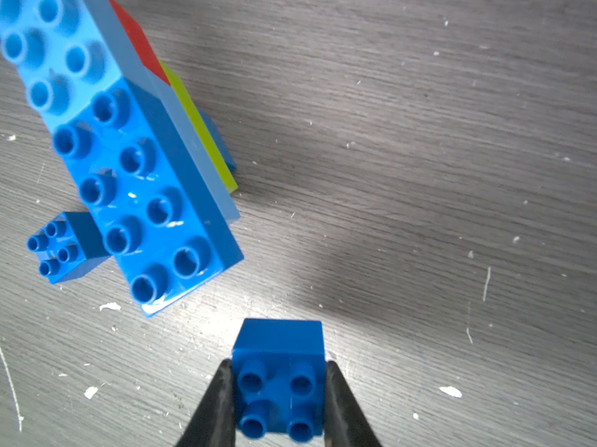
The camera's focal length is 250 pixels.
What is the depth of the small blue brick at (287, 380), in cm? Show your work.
Physical span ≈ 2.9 cm
Endpoints: (233, 379), (324, 381)
Span in pixels = √((324 − 233)² + (381 − 379)²) = 91 px
Depth = focal length × physical span ÷ span in pixels = 250 × 2.9 ÷ 91 = 8.0 cm
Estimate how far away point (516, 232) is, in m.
0.13
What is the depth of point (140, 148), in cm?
8.3
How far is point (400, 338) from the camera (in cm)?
13.7
